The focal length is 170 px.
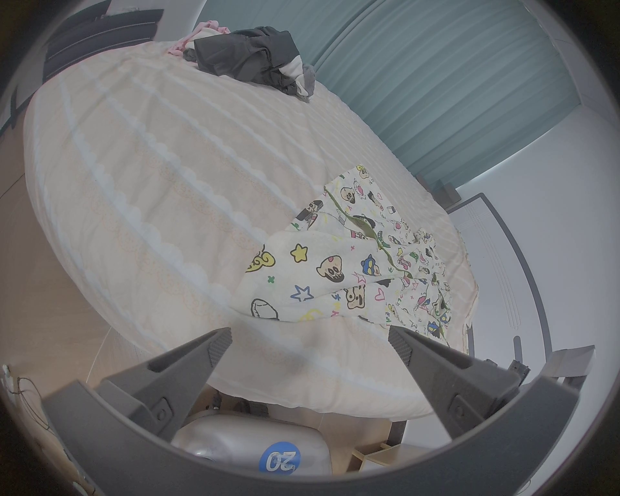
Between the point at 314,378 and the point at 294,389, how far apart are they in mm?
26

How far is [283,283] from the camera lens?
0.590ft

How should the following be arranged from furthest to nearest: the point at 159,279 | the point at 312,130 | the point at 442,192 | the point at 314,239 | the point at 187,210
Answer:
the point at 442,192 > the point at 312,130 > the point at 314,239 > the point at 187,210 > the point at 159,279

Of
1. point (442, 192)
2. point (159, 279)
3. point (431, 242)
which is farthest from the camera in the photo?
point (442, 192)

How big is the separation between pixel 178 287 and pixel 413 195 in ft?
3.41

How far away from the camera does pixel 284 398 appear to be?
13.7 cm

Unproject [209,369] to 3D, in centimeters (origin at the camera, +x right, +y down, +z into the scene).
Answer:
(-5.4, 6.5, 6.9)

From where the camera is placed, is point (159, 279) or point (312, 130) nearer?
point (159, 279)

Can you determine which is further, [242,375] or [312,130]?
[312,130]

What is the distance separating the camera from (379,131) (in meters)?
1.25

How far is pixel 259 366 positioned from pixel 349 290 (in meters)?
0.15

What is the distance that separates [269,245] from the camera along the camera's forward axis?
189 millimetres

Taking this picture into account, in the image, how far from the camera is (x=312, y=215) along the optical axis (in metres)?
0.25

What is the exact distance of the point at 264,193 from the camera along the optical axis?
0.21m

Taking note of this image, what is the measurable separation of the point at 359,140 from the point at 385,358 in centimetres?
76.6

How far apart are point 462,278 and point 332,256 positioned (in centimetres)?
73.2

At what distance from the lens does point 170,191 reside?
0.14 m

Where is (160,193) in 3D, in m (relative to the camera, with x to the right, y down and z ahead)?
(-0.154, -0.057, 0.133)

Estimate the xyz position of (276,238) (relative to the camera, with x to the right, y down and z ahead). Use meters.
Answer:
(-0.040, -0.012, 0.199)

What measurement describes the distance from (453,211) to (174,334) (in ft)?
5.99

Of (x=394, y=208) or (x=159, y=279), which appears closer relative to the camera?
(x=159, y=279)

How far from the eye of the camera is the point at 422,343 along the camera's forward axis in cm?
6.1

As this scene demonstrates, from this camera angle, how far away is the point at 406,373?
236 millimetres
